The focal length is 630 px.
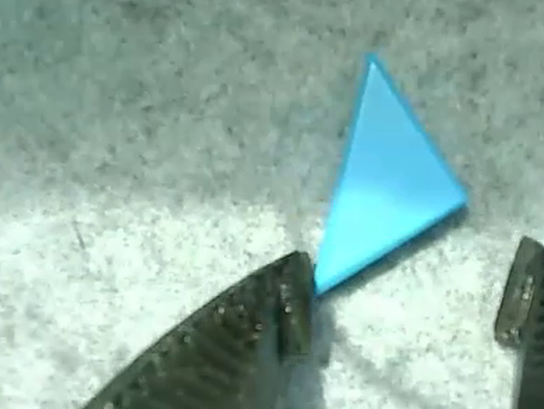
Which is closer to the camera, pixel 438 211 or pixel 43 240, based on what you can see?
pixel 438 211

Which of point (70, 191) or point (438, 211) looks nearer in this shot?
point (438, 211)

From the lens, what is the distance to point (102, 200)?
0.448 ft

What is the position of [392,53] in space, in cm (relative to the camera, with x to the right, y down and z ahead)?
(2.4, -3.1, 12.4)

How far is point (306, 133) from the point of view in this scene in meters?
0.128

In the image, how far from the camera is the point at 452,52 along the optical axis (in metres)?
0.122

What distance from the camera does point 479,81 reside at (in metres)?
0.121

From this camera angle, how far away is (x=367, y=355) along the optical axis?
0.124m

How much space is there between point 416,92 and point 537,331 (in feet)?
0.170

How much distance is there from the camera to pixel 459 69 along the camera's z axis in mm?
121

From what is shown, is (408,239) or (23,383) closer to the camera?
(408,239)

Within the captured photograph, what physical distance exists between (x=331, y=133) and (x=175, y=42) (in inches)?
1.52

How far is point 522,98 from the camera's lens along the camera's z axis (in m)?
0.119

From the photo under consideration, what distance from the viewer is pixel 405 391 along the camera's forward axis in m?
0.123

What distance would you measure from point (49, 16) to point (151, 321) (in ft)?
0.225

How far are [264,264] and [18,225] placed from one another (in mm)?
53

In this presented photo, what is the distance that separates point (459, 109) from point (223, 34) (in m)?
0.051

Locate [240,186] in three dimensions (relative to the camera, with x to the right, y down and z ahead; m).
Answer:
(-0.006, -0.004, 0.130)

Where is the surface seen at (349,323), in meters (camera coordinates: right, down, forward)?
(0.015, 0.023, 0.125)

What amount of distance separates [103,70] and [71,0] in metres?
0.017

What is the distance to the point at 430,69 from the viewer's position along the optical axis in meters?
0.123
